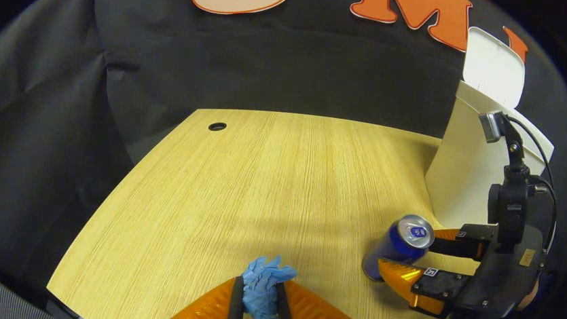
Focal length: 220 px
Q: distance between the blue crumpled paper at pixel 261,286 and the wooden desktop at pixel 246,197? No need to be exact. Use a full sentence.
The distance of the blue crumpled paper at pixel 261,286 from the wooden desktop at pixel 246,197 is about 0.26m.
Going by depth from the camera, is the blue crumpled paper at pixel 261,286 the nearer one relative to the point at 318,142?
yes
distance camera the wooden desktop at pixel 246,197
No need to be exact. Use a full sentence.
The wooden desktop at pixel 246,197 sits 0.37m from the camera.
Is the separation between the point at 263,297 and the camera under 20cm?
yes
